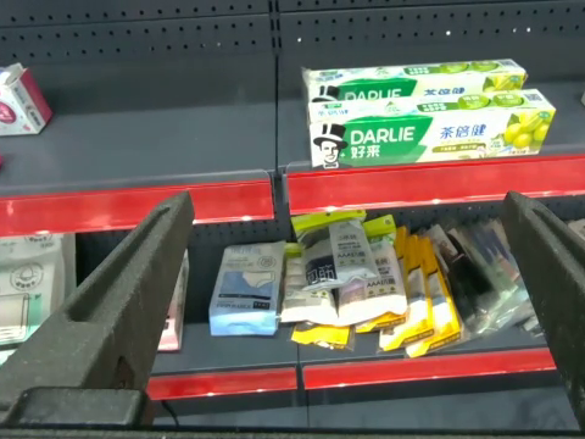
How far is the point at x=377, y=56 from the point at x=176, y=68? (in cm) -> 29
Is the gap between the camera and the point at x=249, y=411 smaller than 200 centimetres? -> Yes.
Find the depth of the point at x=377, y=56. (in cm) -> 57
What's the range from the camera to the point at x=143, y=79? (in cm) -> 55
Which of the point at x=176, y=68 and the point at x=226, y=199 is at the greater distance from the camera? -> point at x=176, y=68
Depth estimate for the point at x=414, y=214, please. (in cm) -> 87
